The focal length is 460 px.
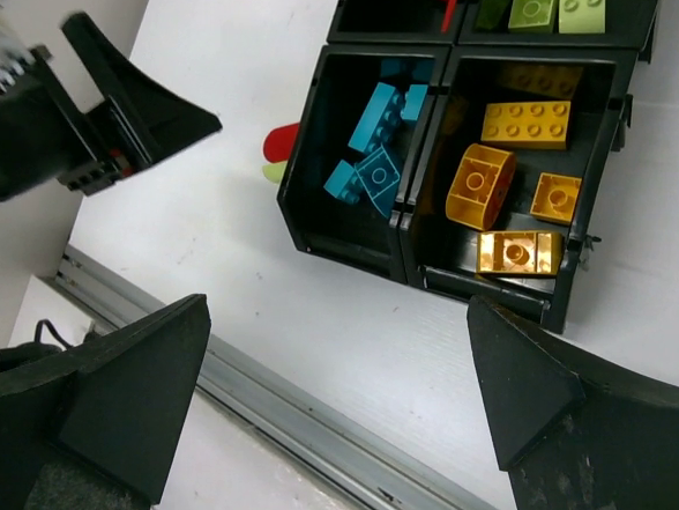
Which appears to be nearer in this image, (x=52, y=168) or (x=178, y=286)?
(x=52, y=168)

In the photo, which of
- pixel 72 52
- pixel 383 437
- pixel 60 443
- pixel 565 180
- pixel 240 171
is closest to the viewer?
pixel 60 443

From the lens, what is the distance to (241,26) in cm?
56.5

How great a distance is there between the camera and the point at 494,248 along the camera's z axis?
34.6 cm

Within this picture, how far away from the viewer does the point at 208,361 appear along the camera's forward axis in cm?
52.4

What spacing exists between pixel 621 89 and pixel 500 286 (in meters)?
0.145

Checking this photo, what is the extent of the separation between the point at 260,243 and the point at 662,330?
370mm

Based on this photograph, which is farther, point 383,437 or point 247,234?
point 247,234

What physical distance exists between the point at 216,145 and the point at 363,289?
275 millimetres

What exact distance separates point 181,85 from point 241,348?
0.367 meters

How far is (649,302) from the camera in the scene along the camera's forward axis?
30.3 cm

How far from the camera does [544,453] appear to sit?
0.089 m

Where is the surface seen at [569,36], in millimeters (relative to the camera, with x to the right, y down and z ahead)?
(148, -140, 281)

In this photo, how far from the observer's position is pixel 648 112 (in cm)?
31.9

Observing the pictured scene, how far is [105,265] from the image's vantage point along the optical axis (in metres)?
0.650

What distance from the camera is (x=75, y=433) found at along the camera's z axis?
8.2 centimetres

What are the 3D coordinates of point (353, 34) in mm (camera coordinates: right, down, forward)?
(12, -183, 371)

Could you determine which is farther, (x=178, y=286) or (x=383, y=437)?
(x=178, y=286)

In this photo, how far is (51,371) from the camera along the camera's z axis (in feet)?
0.279

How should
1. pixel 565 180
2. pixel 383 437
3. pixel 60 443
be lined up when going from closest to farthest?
1. pixel 60 443
2. pixel 565 180
3. pixel 383 437

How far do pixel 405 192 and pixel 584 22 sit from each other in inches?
7.46

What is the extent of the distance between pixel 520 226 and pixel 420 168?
0.323 feet

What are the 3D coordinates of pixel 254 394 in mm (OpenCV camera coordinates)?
(-89, 147, 483)
